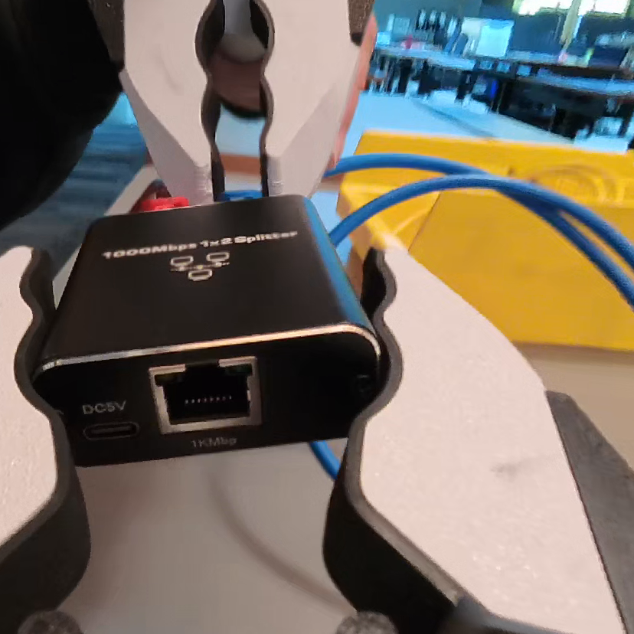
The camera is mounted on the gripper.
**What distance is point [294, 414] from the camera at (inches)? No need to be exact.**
4 inches

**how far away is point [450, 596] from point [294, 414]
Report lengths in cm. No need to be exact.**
4 centimeters

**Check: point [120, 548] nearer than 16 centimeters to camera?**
No

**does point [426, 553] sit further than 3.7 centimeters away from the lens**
Yes

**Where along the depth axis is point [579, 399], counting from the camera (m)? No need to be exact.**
0.39 meters

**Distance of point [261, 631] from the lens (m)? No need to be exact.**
0.20 meters

